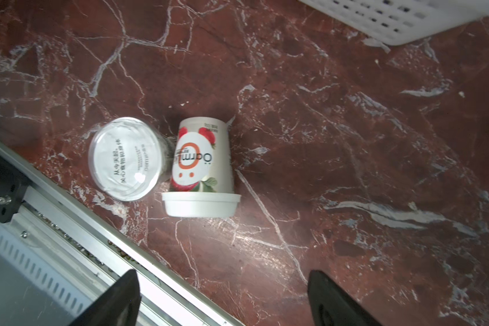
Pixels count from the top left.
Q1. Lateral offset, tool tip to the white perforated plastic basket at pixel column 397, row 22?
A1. From here, 12.7 cm right.

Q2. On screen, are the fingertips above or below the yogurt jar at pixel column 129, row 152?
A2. In the photo, the fingertips are below the yogurt jar at pixel column 129, row 152.

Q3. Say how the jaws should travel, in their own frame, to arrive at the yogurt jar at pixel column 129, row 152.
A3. The gripper should go 8.6 cm left, 2.2 cm up and 10.4 cm forward.

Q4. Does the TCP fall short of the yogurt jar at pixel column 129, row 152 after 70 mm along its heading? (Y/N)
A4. Y

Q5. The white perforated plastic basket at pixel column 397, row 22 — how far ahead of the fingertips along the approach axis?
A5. About 11.1 cm, forward only.

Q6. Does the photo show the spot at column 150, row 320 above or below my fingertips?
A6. In the photo, the spot at column 150, row 320 is below the fingertips.

